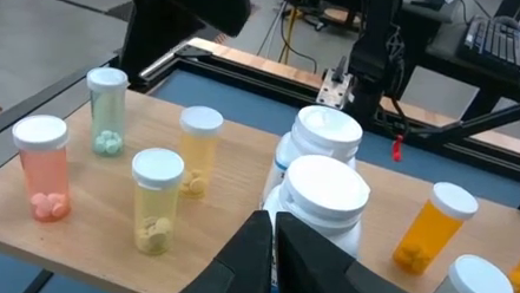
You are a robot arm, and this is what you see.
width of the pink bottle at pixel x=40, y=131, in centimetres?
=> 2.2
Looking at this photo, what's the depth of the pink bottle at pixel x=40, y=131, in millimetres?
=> 199
